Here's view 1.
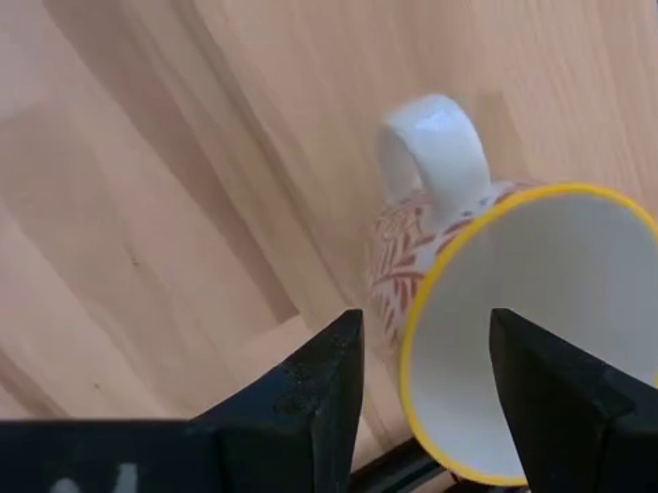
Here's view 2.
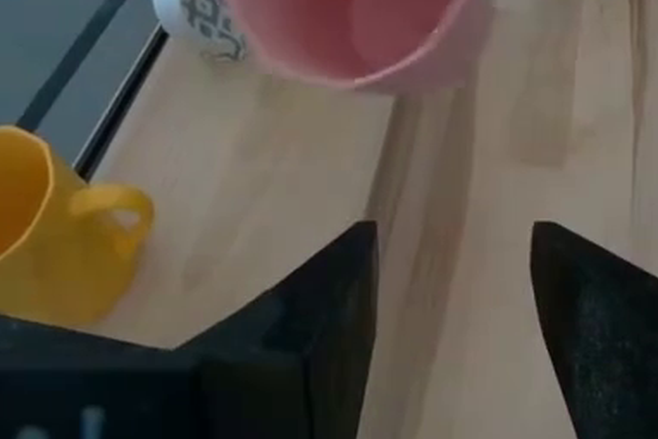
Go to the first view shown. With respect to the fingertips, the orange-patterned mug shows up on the right side of the frame.
